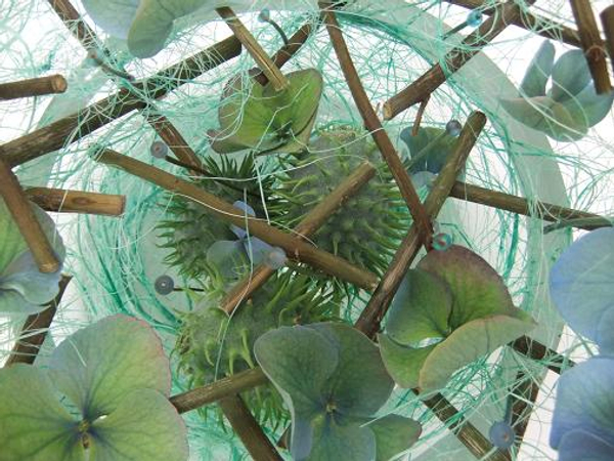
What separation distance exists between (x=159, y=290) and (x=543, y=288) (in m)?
0.11

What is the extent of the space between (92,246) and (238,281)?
0.37 feet

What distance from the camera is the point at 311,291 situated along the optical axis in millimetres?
204

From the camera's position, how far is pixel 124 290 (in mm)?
278

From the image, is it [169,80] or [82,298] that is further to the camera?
[82,298]

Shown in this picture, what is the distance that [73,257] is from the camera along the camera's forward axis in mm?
301

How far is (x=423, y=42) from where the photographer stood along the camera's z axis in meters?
0.24

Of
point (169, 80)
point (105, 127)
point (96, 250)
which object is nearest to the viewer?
point (169, 80)

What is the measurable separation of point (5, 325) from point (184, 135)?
0.32 ft

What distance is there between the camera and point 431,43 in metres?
0.21

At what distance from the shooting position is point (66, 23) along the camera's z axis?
204 mm

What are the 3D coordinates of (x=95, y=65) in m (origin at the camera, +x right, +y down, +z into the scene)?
(-0.05, -0.04, 0.20)

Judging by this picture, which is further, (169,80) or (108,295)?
(108,295)

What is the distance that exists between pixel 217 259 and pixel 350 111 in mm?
111

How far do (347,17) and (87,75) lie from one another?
0.08 meters

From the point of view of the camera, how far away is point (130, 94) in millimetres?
221

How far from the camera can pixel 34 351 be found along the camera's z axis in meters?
0.20

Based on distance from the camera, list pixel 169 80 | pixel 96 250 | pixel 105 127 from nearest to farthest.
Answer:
pixel 169 80
pixel 105 127
pixel 96 250

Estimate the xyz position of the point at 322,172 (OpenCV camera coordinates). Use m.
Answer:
(0.00, -0.02, 0.22)

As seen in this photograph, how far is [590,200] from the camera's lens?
222 mm

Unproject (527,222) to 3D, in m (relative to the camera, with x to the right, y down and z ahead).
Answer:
(0.07, 0.00, 0.26)

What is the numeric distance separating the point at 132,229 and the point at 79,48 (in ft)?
0.29

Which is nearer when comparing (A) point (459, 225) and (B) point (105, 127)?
(B) point (105, 127)
